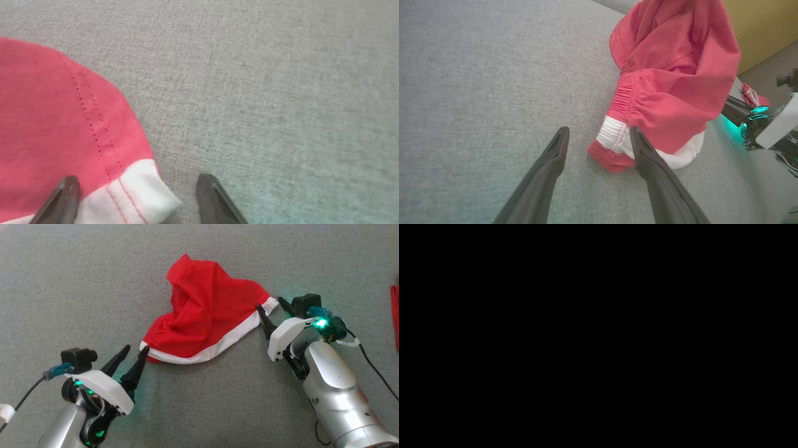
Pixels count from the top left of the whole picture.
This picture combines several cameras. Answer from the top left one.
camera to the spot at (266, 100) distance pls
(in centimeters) 12.5
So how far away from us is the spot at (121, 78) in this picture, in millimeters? 131
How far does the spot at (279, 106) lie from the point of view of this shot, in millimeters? 123
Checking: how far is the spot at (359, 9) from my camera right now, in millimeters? 178
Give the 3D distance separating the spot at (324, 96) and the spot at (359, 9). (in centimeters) 7.6
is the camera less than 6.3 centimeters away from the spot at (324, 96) No
